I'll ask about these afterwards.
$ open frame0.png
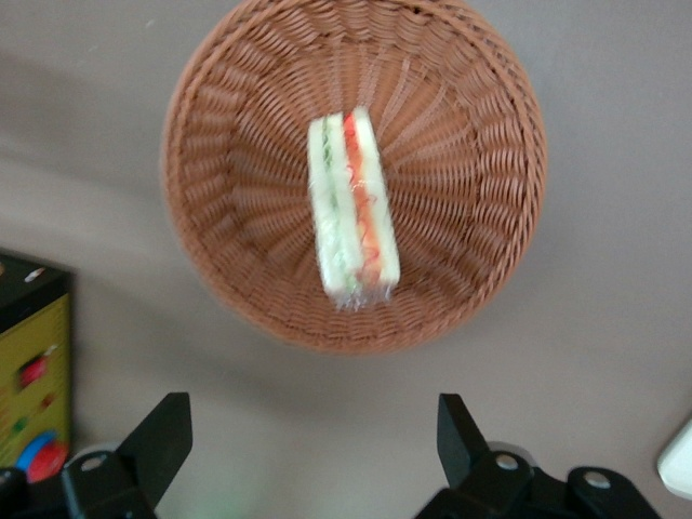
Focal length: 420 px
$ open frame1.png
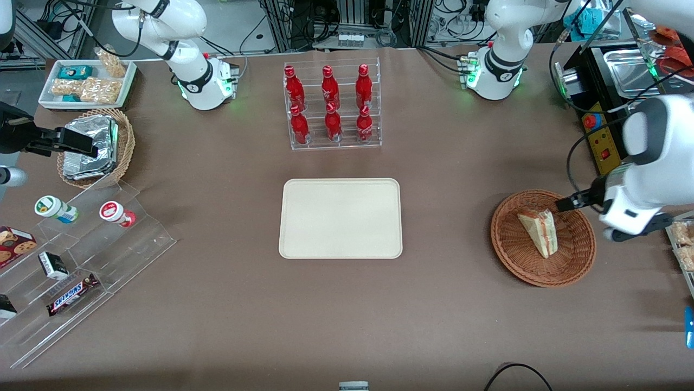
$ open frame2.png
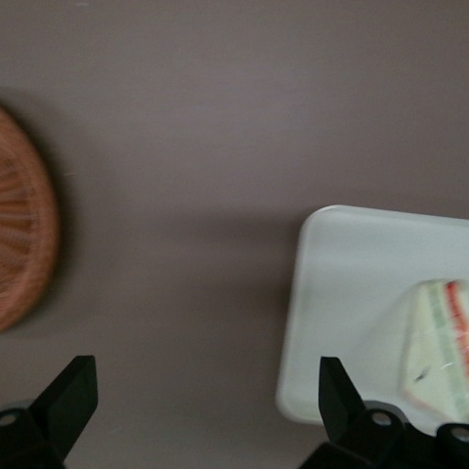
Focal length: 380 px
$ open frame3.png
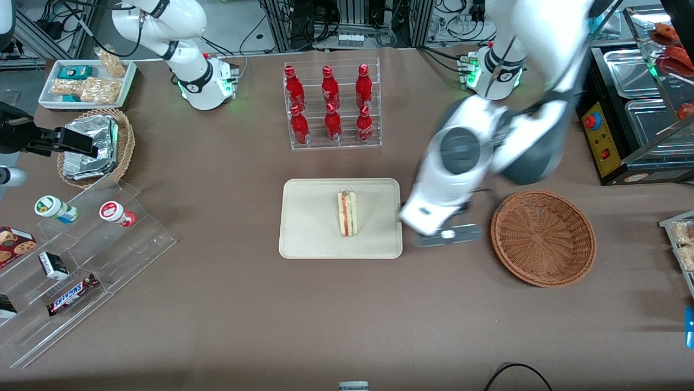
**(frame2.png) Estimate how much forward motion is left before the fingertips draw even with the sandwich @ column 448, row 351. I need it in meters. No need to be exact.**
0.24 meters.

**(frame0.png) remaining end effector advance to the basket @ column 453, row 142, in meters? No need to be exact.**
0.20 meters.

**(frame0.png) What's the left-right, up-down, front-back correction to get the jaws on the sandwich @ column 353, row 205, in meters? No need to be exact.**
Right by 0.02 meters / up by 0.07 meters / forward by 0.14 meters.

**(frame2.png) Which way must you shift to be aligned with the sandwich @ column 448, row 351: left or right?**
Right.

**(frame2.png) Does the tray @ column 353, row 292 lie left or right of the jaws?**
Right.

